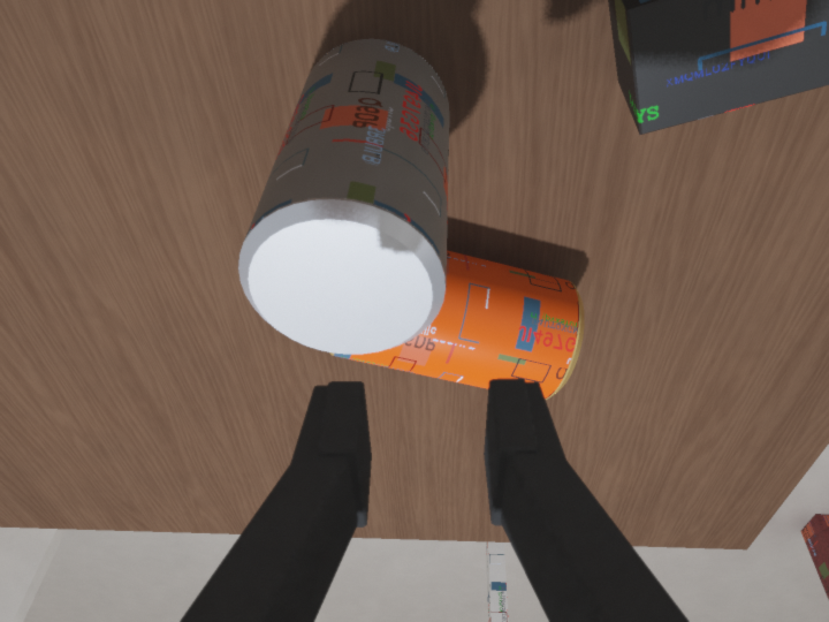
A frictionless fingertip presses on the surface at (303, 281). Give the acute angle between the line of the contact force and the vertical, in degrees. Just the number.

0

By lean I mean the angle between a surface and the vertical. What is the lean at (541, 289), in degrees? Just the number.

0

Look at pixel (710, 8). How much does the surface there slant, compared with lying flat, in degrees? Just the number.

0

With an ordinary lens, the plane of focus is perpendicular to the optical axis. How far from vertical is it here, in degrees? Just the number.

45

